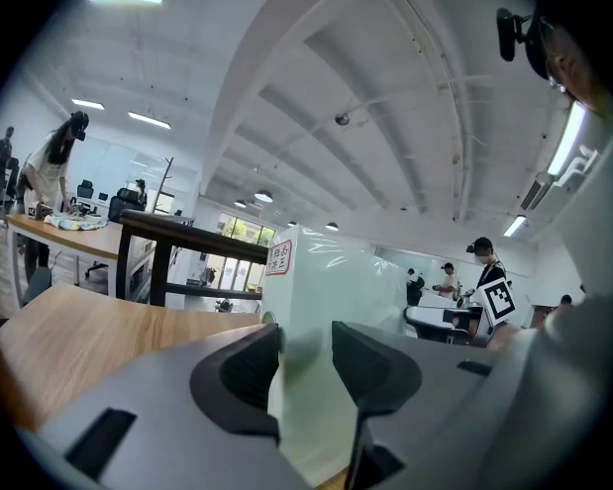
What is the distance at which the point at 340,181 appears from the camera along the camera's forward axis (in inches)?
206.55

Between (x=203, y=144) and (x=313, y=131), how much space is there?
3372mm

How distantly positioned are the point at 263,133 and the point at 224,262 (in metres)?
7.00

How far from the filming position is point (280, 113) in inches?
109.03

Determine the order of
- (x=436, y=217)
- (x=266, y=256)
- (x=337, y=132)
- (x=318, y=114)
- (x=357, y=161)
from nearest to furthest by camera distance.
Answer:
(x=266, y=256) → (x=318, y=114) → (x=337, y=132) → (x=357, y=161) → (x=436, y=217)

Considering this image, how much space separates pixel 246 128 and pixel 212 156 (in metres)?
1.83

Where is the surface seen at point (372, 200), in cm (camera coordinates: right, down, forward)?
(269.8, -183.0, 571.9)

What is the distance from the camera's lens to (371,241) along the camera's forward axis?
6.25 metres

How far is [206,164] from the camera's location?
283.0cm

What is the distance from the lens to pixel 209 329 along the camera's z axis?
369mm

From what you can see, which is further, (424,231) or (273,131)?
(424,231)

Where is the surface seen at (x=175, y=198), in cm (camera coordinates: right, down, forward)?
(-612.9, -223.7, 560.0)

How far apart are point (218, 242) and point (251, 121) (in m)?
4.31

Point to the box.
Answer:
(337,291)

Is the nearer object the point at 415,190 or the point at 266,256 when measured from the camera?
the point at 266,256

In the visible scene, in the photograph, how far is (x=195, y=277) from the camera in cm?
695.1

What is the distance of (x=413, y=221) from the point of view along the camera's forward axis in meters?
5.10

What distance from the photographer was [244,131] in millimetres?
3497
